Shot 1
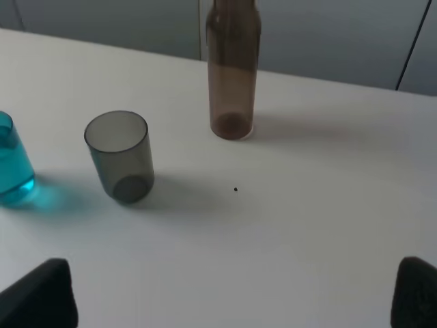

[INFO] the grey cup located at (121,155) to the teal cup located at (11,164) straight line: 12 centimetres
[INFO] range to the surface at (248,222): 43 centimetres
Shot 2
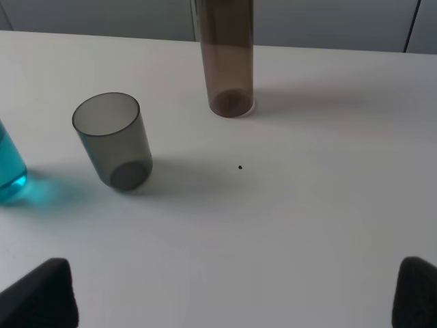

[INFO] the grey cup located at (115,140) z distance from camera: 37 centimetres
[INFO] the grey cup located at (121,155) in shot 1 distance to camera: 40 centimetres
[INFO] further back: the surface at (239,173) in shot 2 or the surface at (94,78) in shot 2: the surface at (94,78) in shot 2
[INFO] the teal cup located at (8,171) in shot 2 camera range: 41 centimetres
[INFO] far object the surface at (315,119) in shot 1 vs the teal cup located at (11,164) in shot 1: the surface at (315,119) in shot 1
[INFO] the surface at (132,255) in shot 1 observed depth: 40 centimetres
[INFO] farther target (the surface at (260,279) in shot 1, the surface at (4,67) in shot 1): the surface at (4,67) in shot 1
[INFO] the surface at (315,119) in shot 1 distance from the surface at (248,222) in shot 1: 20 centimetres
